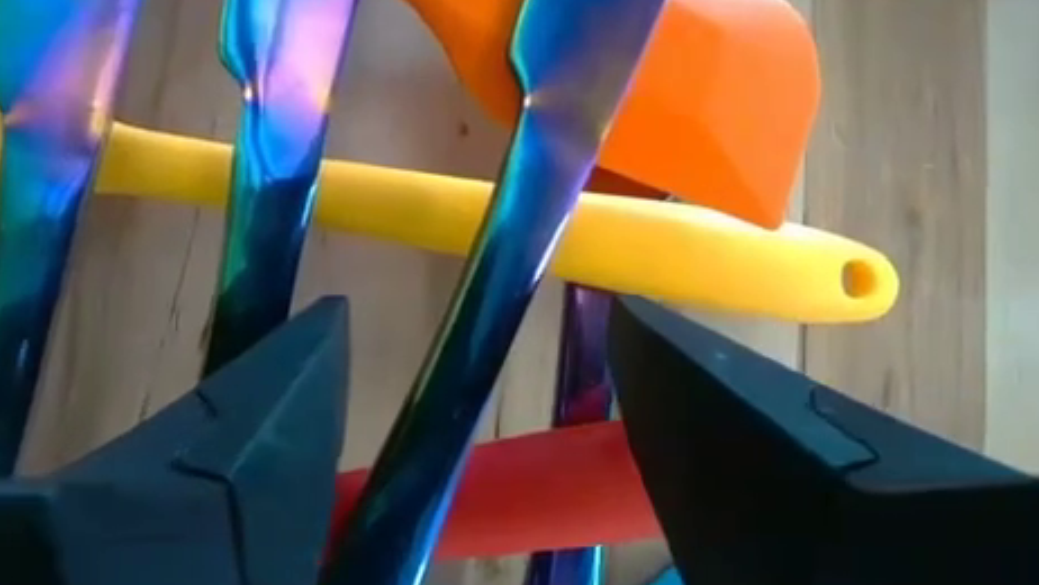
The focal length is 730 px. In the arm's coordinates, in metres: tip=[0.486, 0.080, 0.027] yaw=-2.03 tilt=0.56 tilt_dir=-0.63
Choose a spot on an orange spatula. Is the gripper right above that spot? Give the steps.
Orange spatula: at (675, 39)
Where the gripper would land: (490, 318)
Offset right in the image: about 0.029 m
Offset up in the image: about 0.043 m
Image right, in the arm's axes = (cos(yaw), sin(yaw)) = (cos(-2.03), sin(-2.03)) = (-0.443, -0.896)
Image up, in the arm's axes = (-sin(yaw), cos(yaw)) = (0.896, -0.443)
Move = offset right * image right + offset up * image up = 0.029 * (-0.443, -0.896) + 0.043 * (0.896, -0.443) = (0.026, -0.045) m
Goal = tip + move = (0.486, 0.080) + (0.026, -0.045) = (0.512, 0.035) m
Length of the move = sqrt(0.026^2 + (-0.045)^2) = 0.052 m
Lined up (within 0.02 m)? 0.052 >= 0.02, so no
